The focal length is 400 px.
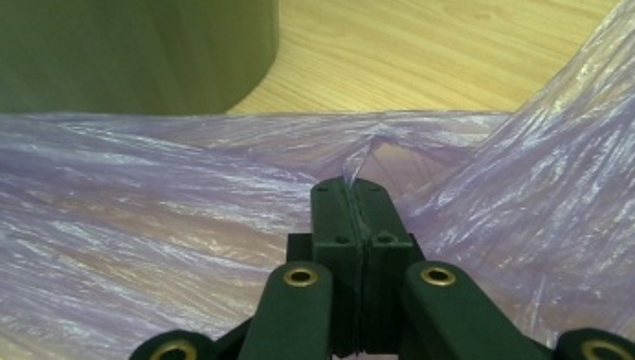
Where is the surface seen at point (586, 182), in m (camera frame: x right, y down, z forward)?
(0.109, 0.001, 0.162)

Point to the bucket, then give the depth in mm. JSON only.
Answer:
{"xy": [107, 33], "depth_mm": 140}

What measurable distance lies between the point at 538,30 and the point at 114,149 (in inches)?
9.26

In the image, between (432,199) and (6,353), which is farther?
(432,199)

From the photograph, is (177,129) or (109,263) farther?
(177,129)

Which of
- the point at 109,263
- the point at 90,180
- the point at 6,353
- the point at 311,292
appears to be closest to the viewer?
the point at 311,292

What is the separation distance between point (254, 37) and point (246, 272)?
112mm

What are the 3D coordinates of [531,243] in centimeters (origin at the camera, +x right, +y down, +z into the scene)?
(7.6, 2.3, 14.3)

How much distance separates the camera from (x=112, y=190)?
176 mm

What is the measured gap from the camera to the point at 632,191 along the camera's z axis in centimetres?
15.8

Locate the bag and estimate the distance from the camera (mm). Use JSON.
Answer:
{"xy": [107, 226], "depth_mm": 168}

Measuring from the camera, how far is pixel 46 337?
126 millimetres

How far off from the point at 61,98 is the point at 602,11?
0.29 metres

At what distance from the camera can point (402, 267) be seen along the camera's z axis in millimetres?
79

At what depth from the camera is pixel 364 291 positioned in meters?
0.08

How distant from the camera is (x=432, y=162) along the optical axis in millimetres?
174

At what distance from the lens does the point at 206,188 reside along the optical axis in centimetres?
17.3

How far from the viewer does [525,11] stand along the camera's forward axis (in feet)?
0.79
